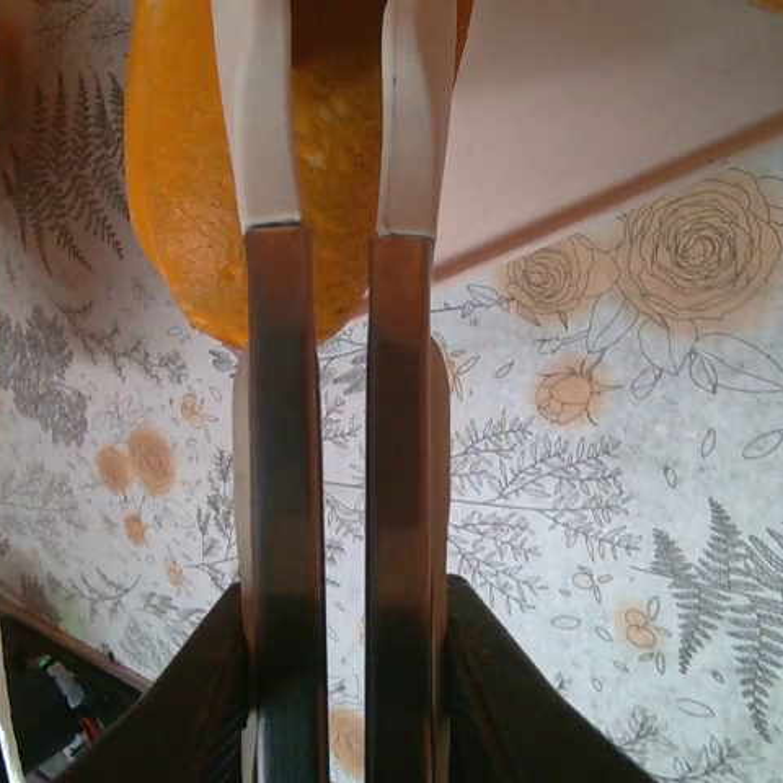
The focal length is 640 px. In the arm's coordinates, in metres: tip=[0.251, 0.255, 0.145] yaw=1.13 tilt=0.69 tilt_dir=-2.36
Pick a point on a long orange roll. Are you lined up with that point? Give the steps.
Long orange roll: pixel (188, 212)
Spot straight below the gripper: (602, 412)
Error right in the picture ≈ -0.042 m
Error up in the picture ≈ 0.060 m
Picture right, in the arm's axes = (cos(yaw), sin(yaw)) = (cos(1.13), sin(1.13)) = (0.427, 0.904)
Picture up, in the arm's axes = (-sin(yaw), cos(yaw)) = (-0.904, 0.427)
Move = error right × picture right + error up × picture up = -0.042 × (0.427, 0.904) + 0.060 × (-0.904, 0.427) = (-0.072, -0.012) m
New position = tip + move = (0.251, 0.255) + (-0.072, -0.012) = (0.179, 0.243) m
Distance to move = √((-0.072)² + (-0.012)²) = 0.073 m
Lined up (within 0.02 m)? 0.073 ≥ 0.02, so no
